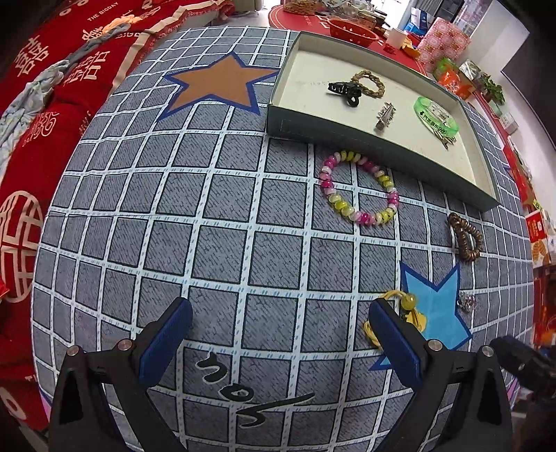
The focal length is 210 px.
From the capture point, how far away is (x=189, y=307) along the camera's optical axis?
0.110 metres

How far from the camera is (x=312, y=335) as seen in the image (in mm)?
132

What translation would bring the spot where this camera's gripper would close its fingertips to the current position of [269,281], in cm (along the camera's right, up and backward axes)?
(-0.7, 0.6, -0.9)

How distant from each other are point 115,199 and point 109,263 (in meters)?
0.055

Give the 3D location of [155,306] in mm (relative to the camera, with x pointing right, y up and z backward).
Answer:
(-87, -48, -125)

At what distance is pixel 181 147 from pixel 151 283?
114 millimetres

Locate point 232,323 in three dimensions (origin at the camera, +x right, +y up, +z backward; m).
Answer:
(-0.031, -0.055, -0.129)

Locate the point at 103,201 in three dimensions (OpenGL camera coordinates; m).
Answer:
(-0.157, 0.032, -0.140)

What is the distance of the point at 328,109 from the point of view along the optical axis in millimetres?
186

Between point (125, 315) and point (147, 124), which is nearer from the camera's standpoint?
point (125, 315)

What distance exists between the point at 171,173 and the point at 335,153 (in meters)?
0.137

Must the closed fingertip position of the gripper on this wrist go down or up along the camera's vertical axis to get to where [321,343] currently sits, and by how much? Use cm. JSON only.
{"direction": "down", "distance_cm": 3.6}

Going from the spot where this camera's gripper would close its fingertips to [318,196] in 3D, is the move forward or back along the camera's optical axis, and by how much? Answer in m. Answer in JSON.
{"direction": "forward", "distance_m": 0.029}

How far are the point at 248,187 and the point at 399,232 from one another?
0.128m

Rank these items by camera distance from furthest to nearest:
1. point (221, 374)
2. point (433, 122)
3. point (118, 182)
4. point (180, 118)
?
1. point (433, 122)
2. point (180, 118)
3. point (118, 182)
4. point (221, 374)

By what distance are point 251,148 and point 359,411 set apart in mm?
230

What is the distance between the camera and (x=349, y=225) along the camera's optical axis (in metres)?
0.156

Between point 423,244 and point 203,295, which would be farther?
point 423,244

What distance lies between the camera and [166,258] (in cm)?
13.5

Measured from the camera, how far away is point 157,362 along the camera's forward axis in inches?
2.60

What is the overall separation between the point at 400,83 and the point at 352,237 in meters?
0.288

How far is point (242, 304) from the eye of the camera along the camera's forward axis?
0.133m

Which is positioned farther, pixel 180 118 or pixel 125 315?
pixel 180 118

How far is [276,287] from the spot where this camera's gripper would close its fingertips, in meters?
0.009

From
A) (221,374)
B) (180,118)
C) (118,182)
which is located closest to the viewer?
(221,374)

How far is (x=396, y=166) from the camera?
0.557ft

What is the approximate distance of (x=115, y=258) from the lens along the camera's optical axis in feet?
0.427
